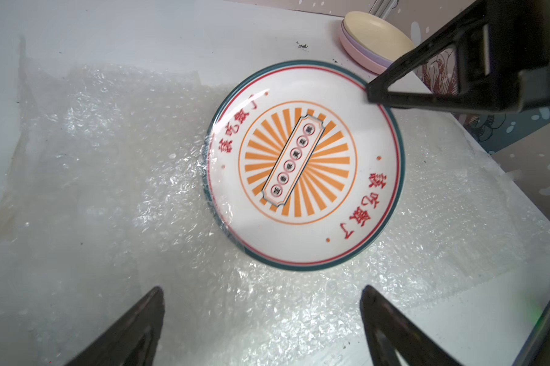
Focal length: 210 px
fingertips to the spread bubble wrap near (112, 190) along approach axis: 11.2 cm.
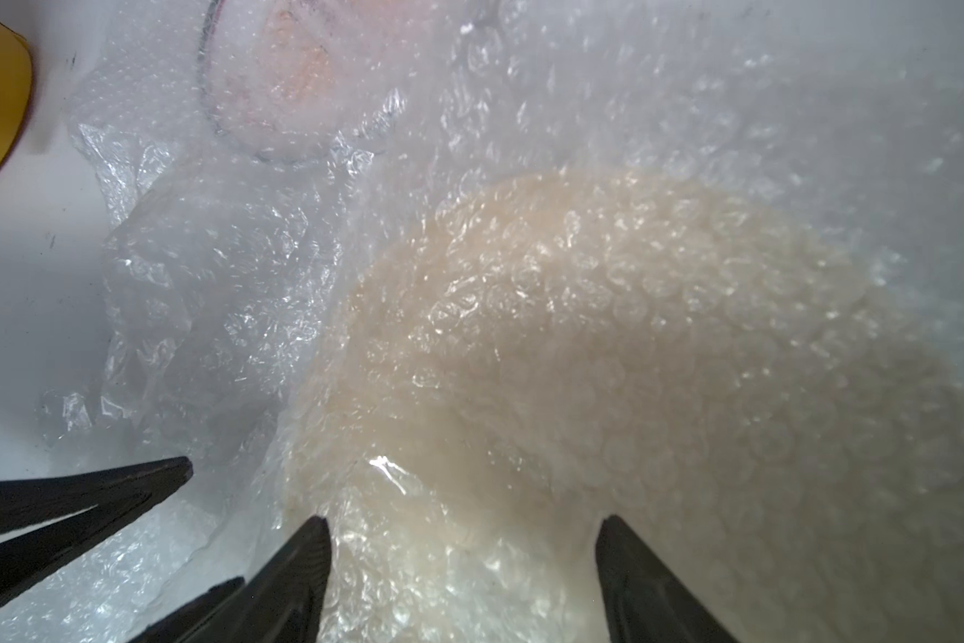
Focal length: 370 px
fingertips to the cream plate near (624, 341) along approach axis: 5.7 cm.
